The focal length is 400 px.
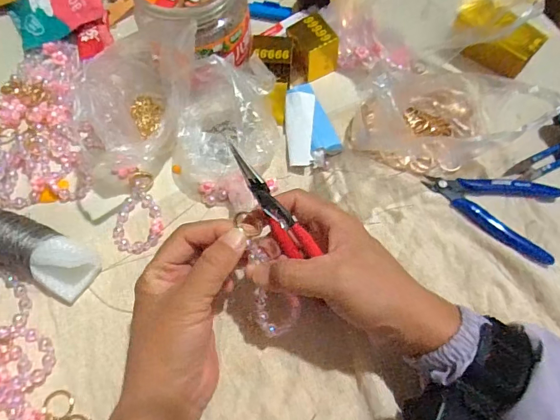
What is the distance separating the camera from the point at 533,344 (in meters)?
0.251

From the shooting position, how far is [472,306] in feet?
1.080

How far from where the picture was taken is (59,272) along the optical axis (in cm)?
33.1

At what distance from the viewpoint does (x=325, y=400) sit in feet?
1.008

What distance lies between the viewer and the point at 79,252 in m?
0.327

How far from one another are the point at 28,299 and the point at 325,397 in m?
0.259

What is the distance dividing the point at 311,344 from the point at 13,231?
263 millimetres

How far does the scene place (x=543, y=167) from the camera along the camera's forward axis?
0.384m

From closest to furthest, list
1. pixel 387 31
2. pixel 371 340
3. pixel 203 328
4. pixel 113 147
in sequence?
pixel 203 328, pixel 371 340, pixel 113 147, pixel 387 31

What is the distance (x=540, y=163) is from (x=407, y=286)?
228mm

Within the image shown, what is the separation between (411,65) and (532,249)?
22.0 centimetres

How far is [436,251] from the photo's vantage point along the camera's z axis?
35.2cm

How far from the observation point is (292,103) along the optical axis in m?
0.414

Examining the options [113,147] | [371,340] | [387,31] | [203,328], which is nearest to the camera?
[203,328]

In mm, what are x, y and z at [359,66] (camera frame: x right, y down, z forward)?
(86, -155, 436)

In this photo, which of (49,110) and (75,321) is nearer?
(75,321)

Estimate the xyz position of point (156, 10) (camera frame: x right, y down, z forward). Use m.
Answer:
(-0.109, -0.175, 0.354)

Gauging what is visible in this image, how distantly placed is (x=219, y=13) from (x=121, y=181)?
18.4cm

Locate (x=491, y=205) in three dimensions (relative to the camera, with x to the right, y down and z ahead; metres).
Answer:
(0.197, -0.005, 0.376)

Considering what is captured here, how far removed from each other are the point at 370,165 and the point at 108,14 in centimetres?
36.0

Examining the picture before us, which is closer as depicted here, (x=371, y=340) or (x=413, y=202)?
(x=371, y=340)

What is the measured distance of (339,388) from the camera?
31.0 centimetres
